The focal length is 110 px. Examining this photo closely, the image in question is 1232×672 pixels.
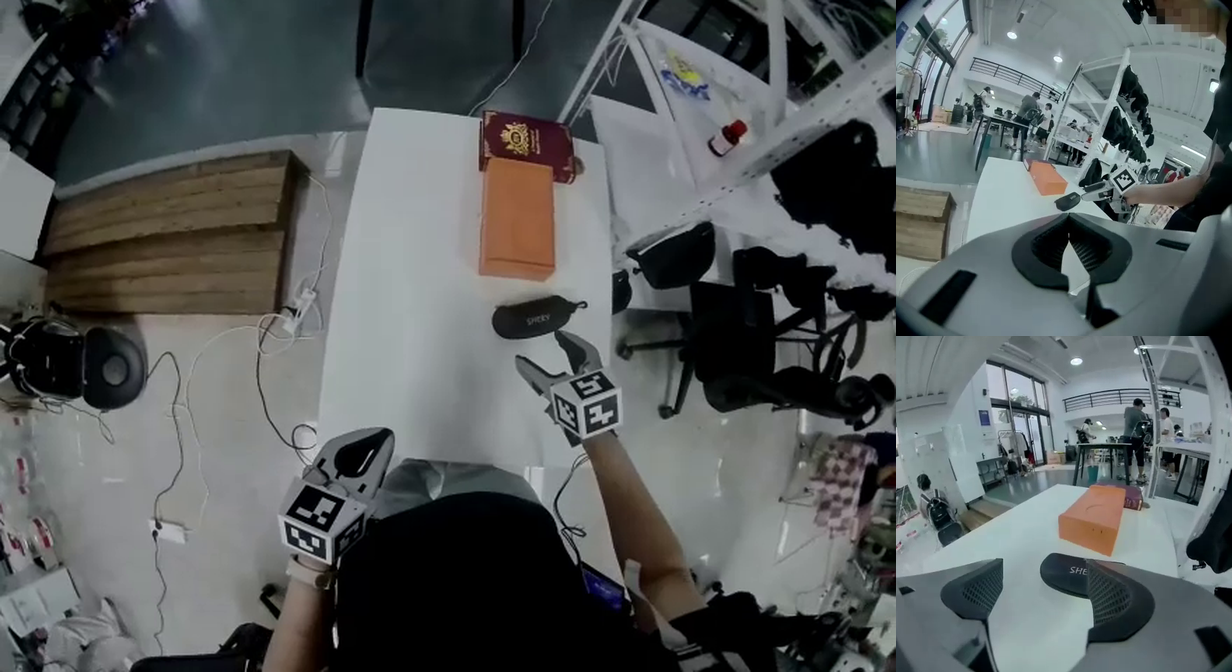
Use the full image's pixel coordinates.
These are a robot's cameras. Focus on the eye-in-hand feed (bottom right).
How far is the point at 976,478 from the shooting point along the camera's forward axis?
177.4 centimetres

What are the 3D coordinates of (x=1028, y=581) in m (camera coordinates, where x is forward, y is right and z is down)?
(0.200, -0.071, 0.165)

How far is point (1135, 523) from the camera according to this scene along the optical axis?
0.356m

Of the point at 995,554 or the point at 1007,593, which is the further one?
the point at 995,554

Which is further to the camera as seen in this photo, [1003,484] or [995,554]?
[1003,484]

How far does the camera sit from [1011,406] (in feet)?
8.788

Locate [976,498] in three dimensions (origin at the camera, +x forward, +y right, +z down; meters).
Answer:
(1.809, -1.732, -0.113)

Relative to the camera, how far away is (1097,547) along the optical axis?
0.874ft

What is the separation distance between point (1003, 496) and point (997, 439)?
173.1cm

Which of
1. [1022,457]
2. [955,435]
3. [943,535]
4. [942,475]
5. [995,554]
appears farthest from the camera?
[1022,457]

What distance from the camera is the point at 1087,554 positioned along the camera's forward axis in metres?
0.266

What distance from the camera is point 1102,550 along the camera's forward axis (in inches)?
10.25

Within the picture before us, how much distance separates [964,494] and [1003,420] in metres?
2.677

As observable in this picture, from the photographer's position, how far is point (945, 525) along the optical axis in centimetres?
85.5

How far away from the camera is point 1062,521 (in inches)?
11.64

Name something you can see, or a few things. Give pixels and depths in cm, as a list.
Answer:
- case (1068, 576): 17.1 cm

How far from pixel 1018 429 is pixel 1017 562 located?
14.103 ft

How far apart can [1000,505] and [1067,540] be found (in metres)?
1.723
